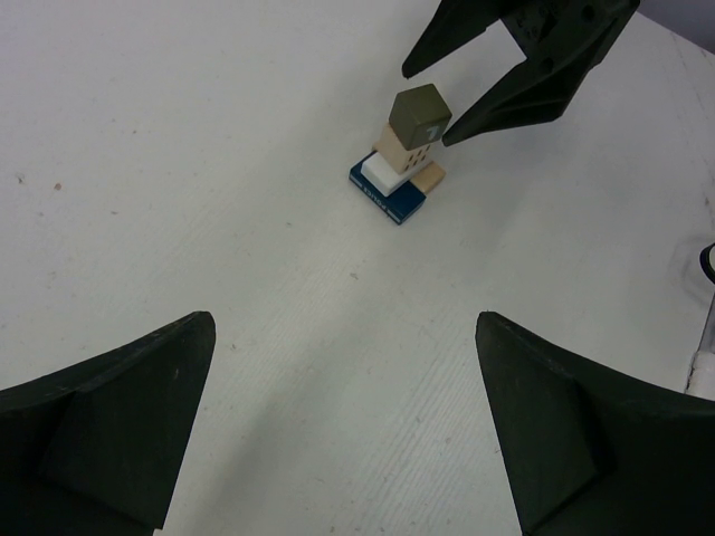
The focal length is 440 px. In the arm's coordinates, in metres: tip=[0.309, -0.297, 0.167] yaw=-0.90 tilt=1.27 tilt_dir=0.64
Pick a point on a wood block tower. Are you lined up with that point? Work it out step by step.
Wood block tower: pixel (402, 156)
Going straight down, the gripper lands at: (323, 407)
Error right in the picture ≈ 0.050 m
Error up in the picture ≈ 0.172 m
Picture right, in the arm's axes = (cos(yaw), sin(yaw)) = (cos(-0.90), sin(-0.90)) = (0.622, -0.783)
Picture up, in the arm's axes = (-sin(yaw), cos(yaw)) = (0.783, 0.622)
Move = error right × picture right + error up × picture up = 0.050 × (0.622, -0.783) + 0.172 × (0.783, 0.622) = (0.166, 0.068) m
Goal = tip + move = (0.309, -0.297) + (0.166, 0.068) = (0.475, -0.229) m
Length of the move = √(0.166² + 0.068²) = 0.179 m
Lined up (within 0.02 m)? 0.179 ≥ 0.02, so no
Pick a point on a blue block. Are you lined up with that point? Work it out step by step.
Blue block: pixel (391, 200)
Going straight down, the gripper lands at: (323, 407)
Error right in the picture ≈ 0.049 m
Error up in the picture ≈ 0.159 m
Picture right, in the arm's axes = (cos(yaw), sin(yaw)) = (cos(-0.90), sin(-0.90)) = (0.622, -0.783)
Picture up, in the arm's axes = (-sin(yaw), cos(yaw)) = (0.783, 0.622)
Move = error right × picture right + error up × picture up = 0.049 × (0.622, -0.783) + 0.159 × (0.783, 0.622) = (0.155, 0.061) m
Goal = tip + move = (0.309, -0.297) + (0.155, 0.061) = (0.464, -0.236) m
Length of the move = √(0.155² + 0.061²) = 0.167 m
Lined up (within 0.02 m)? 0.167 ≥ 0.02, so no
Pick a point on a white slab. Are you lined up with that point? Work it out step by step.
White slab: pixel (385, 172)
Going straight down, the gripper lands at: (323, 407)
Error right in the picture ≈ 0.041 m
Error up in the picture ≈ 0.173 m
Picture right, in the arm's axes = (cos(yaw), sin(yaw)) = (cos(-0.90), sin(-0.90)) = (0.622, -0.783)
Picture up, in the arm's axes = (-sin(yaw), cos(yaw)) = (0.783, 0.622)
Move = error right × picture right + error up × picture up = 0.041 × (0.622, -0.783) + 0.173 × (0.783, 0.622) = (0.161, 0.076) m
Goal = tip + move = (0.309, -0.297) + (0.161, 0.076) = (0.470, -0.221) m
Length of the move = √(0.161² + 0.076²) = 0.178 m
Lined up (within 0.02 m)? 0.178 ≥ 0.02, so no
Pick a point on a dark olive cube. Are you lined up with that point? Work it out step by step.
Dark olive cube: pixel (421, 112)
Going straight down, the gripper lands at: (323, 407)
Error right in the picture ≈ 0.056 m
Error up in the picture ≈ 0.182 m
Picture right, in the arm's axes = (cos(yaw), sin(yaw)) = (cos(-0.90), sin(-0.90)) = (0.622, -0.783)
Picture up, in the arm's axes = (-sin(yaw), cos(yaw)) = (0.783, 0.622)
Move = error right × picture right + error up × picture up = 0.056 × (0.622, -0.783) + 0.182 × (0.783, 0.622) = (0.177, 0.069) m
Goal = tip + move = (0.309, -0.297) + (0.177, 0.069) = (0.486, -0.228) m
Length of the move = √(0.177² + 0.069²) = 0.190 m
Lined up (within 0.02 m)? 0.190 ≥ 0.02, so no
